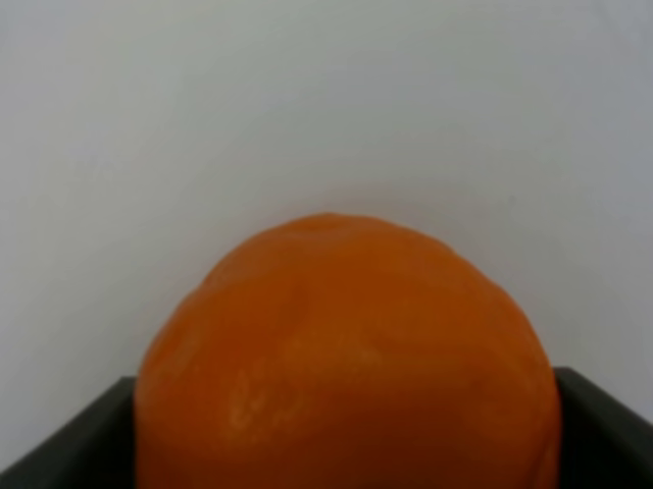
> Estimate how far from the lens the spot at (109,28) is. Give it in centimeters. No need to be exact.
11 cm
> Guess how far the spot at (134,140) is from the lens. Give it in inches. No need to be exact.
5 in
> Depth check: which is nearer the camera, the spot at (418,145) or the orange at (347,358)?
the orange at (347,358)
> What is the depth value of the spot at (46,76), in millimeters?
115 mm
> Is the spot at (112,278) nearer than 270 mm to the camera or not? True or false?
true
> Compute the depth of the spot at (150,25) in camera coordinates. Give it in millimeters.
115 mm
